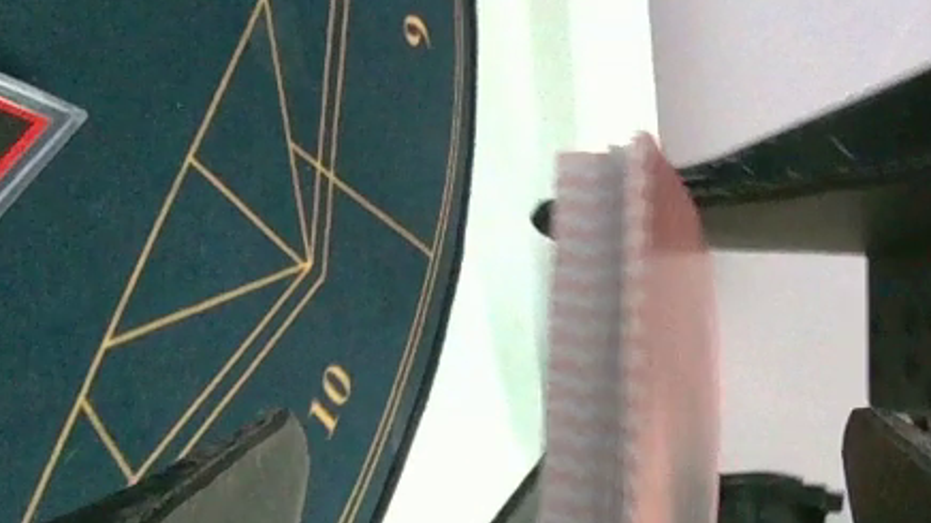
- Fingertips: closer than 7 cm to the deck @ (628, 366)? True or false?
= true
